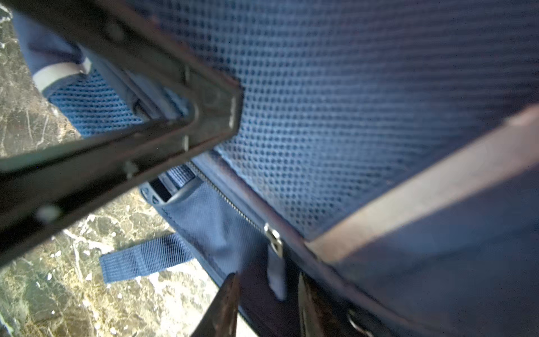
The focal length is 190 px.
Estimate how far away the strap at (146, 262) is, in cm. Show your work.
Physical size ~ 2.6 cm
Opposite edges: (140, 243), (150, 273)
Apparent size = sqrt((150 - 140)**2 + (273 - 243)**2) = 32 px
Distance from the camera = focal length * physical size / apparent size = 190 * 2.6 / 32 = 15.4 cm
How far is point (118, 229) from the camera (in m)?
0.18
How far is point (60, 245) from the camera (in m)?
0.21
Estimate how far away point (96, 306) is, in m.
0.19
